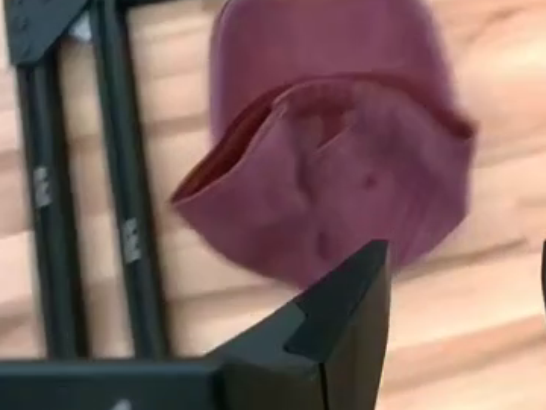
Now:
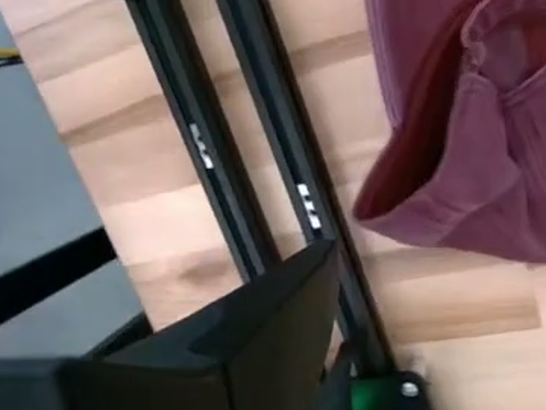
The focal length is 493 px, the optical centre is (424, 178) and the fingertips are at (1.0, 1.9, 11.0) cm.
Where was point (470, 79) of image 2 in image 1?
[275, 123]
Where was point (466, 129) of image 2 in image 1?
[264, 146]
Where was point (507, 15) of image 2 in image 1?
[309, 102]
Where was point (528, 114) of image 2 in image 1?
[322, 169]
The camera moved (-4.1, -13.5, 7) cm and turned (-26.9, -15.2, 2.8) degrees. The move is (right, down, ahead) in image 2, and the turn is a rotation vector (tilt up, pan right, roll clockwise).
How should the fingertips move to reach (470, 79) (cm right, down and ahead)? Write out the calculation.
In image 1: (275, 123)
Lens distortion: small
Corrected for the turn = (275, 123) rotated by (26.9, 15.2, -2.8) degrees = (390, -131)
Parallax in y = -131 - 79 = -210 px
Pixels from centre = -131 - 178 = -309 px
Depth = (focal length · move down - pixels from centre · move ahead) / parallax = (493 · (-13.5) - (-309) · 7) / (-210) = (-6655.5 - (-2163)) / (-210) = -4492.5 / (-210) = 21.4 cm
Right of the camera = (x - centre x) · depth / focal length = (470 - 424) · 21.4 / 493 = 2.0 cm
Down from the camera = (y - centre y) · depth / focal length = (79 - 178) · 21.4 / 493 = -4.3 cm
Offset = (right, down, depth) - fingertips = (2.0, -4.3, 21.4) - (1.0, 1.9, 11.0) = (1.0, -6.2, 10.4) cm
Between the fingers? no
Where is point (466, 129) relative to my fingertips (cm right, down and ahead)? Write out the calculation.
In image 1: (264, 146)
Lens distortion: small
Corrected for the turn = (264, 146) rotated by (26.9, 15.2, -2.8) degrees = (382, -100)
Parallax in y = -100 - 129 = -229 px
Pixels from centre = -100 - 178 = -278 px
Depth = (focal length · move down - pixels from centre · move ahead) / parallax = (493 · (-13.5) - (-278) · 7) / (-229) = (-6655.5 - (-1946)) / (-229) = -4709.5 / (-229) = 20.6 cm
Right of the camera = (x - centre x) · depth / focal length = (466 - 424) · 20.6 / 493 = 1.8 cm
Down from the camera = (y - centre y) · depth / focal length = (129 - 178) · 20.6 / 493 = -2.0 cm
Offset = (right, down, depth) - fingertips = (1.8, -2.0, 20.6) - (1.0, 1.9, 11.0) = (0.8, -3.9, 9.6) cm
Between the fingers? no
